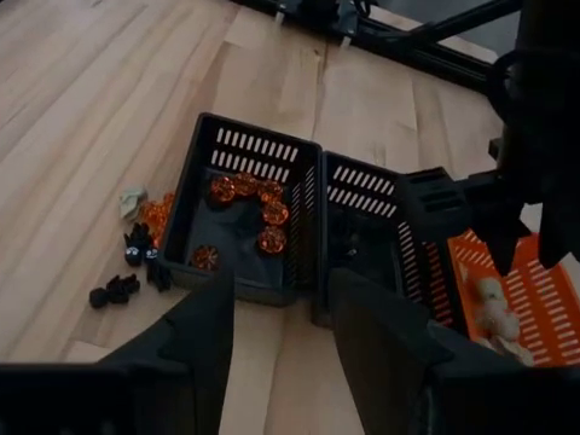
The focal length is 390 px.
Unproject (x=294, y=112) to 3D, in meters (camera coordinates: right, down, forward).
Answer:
(0.004, -0.124, 0.468)

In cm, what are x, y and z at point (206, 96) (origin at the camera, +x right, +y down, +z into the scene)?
(-9.5, -13.7, 43.7)

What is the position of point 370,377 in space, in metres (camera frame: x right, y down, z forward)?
(0.016, 0.033, 0.082)

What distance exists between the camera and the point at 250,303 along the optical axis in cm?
30.2

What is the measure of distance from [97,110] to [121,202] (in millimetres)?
123

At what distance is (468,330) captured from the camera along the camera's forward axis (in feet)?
0.932

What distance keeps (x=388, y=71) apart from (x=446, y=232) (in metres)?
0.419

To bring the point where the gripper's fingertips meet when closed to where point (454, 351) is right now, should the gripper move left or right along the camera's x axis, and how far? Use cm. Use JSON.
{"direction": "right", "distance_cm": 2.6}

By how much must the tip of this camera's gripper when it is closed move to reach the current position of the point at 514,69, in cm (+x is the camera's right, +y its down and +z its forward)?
(11.9, -9.9, 11.0)

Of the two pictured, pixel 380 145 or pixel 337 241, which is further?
pixel 380 145

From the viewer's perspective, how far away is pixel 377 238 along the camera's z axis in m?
0.386

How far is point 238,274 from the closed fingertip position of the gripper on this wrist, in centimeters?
20.9

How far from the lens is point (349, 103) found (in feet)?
1.702

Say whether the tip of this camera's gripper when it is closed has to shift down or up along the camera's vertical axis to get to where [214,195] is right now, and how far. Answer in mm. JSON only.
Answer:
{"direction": "up", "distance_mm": 40}

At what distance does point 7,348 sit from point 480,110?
2.150ft

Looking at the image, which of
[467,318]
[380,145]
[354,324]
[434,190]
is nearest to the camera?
[354,324]

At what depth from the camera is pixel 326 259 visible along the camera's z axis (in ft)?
0.927

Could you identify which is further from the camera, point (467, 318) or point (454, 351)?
point (467, 318)

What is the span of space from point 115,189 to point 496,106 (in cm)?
28.6

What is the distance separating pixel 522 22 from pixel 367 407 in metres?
0.212

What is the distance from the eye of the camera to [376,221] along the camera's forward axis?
1.298 feet

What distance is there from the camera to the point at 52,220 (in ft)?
0.943

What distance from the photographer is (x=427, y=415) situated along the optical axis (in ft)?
0.207

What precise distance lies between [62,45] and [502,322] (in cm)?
52.3

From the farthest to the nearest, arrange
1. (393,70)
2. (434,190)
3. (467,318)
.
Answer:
(393,70) > (467,318) > (434,190)

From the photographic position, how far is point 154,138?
0.372 meters

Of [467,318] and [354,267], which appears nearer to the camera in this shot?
[467,318]
